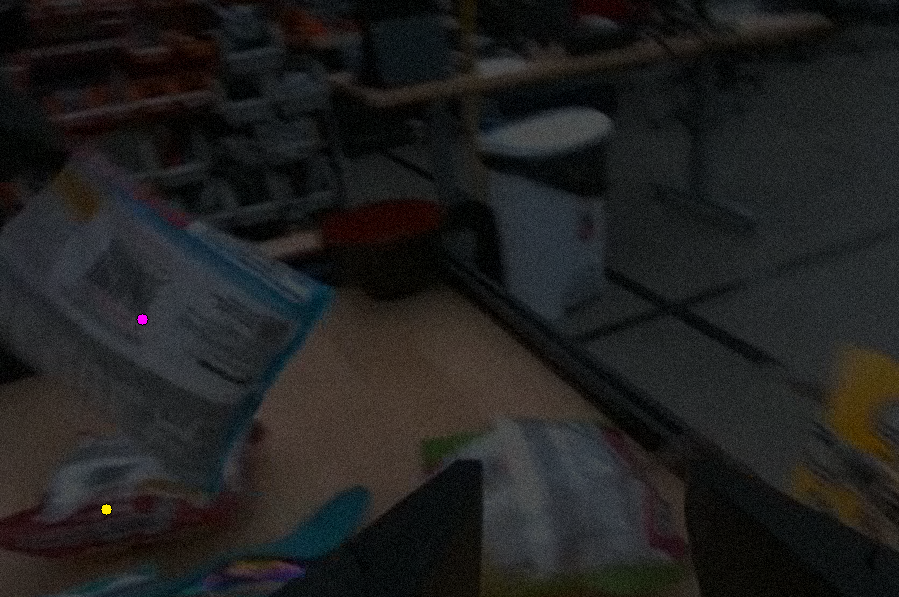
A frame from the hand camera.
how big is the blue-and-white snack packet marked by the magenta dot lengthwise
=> Somewhere around 12.7 centimeters.
